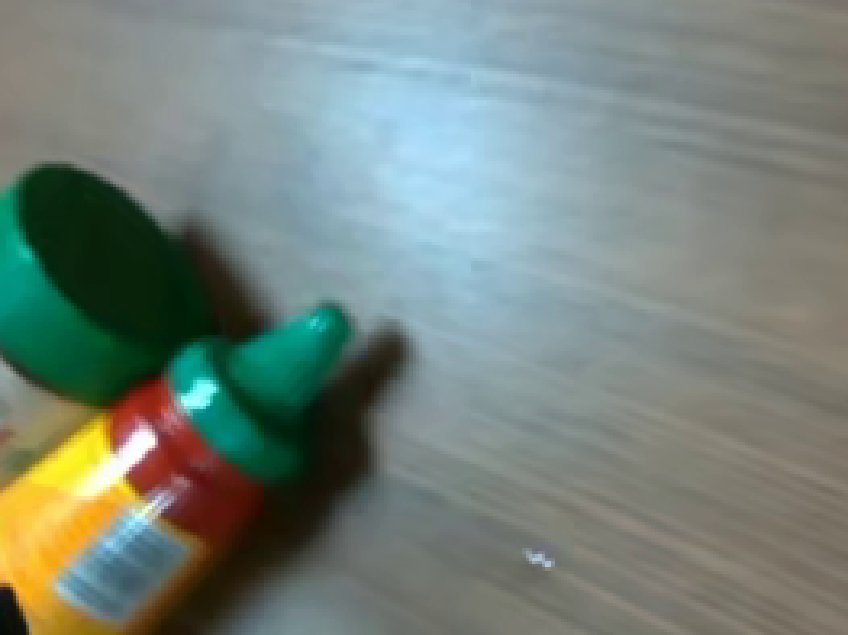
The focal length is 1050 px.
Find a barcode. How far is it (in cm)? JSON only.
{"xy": [137, 556], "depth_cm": 25.8}
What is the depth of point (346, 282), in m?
0.291
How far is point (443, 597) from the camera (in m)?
0.263
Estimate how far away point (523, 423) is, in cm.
25.9
